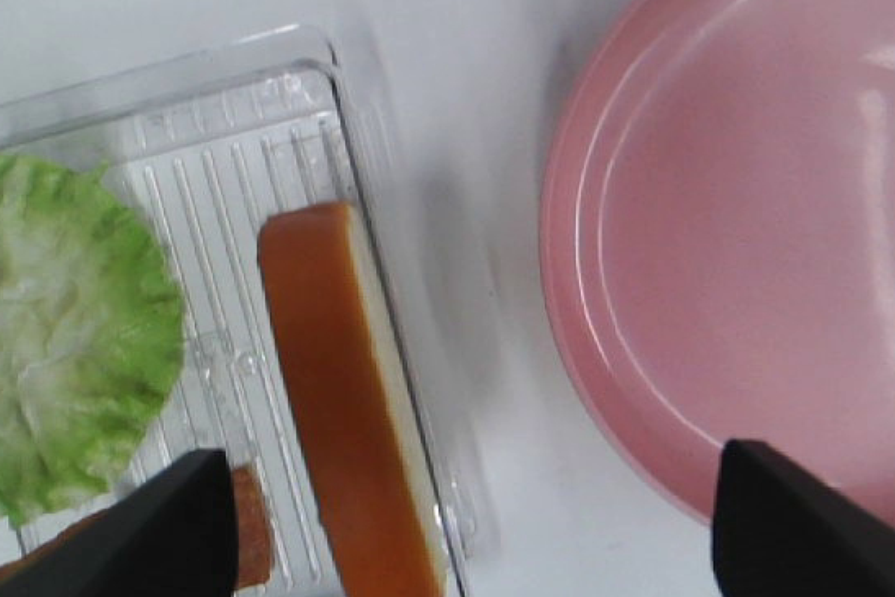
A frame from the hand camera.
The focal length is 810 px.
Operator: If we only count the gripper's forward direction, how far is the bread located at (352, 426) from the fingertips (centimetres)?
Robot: approx. 3.7 cm
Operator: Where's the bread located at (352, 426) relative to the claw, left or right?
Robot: left
